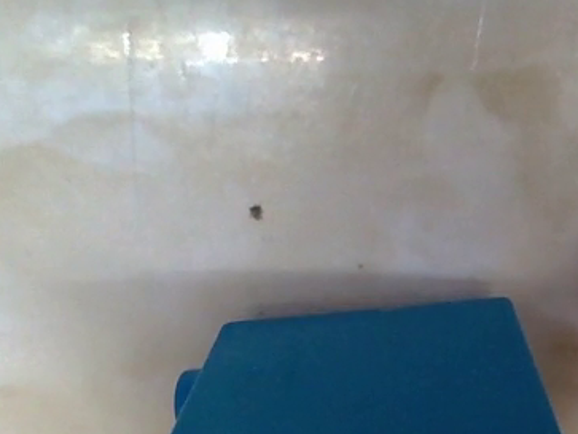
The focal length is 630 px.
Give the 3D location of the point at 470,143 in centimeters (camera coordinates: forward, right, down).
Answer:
(7.7, 2.3, -0.9)

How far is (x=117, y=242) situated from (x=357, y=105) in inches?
1.50

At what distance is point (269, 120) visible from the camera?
0.265 feet

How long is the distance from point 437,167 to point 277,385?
3.3 cm

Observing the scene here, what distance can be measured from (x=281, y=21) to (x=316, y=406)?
4.5cm

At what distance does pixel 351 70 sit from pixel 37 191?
4.5 centimetres

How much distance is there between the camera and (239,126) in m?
0.08

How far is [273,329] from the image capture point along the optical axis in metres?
0.08

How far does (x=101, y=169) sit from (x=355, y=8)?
3.9 cm

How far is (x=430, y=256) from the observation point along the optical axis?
8.3cm

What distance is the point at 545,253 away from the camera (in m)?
0.08

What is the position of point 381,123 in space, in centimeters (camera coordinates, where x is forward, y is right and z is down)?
(7.9, 1.2, -1.2)

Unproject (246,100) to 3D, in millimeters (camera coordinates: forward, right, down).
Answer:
(81, -5, -14)

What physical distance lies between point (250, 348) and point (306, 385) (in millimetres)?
12

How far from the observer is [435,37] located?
0.07 m

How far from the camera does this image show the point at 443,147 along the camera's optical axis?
7.8 centimetres

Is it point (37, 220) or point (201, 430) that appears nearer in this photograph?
point (201, 430)

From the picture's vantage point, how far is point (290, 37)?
77mm

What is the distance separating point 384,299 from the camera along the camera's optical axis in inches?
3.37
